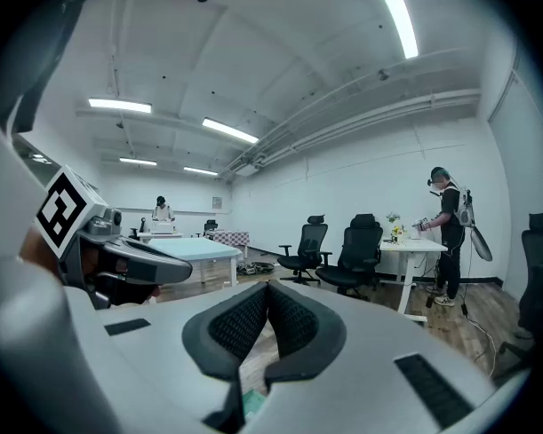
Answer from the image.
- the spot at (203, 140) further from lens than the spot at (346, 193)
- yes
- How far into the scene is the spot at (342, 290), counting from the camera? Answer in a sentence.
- In camera coordinates, the spot at (342, 290) has a depth of 1.31 metres.
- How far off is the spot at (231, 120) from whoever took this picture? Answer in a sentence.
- The depth of the spot at (231, 120) is 2.94 metres.
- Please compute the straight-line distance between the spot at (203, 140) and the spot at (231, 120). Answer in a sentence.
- In the real scene, the spot at (203, 140) and the spot at (231, 120) are separated by 1.19 metres, point to point.
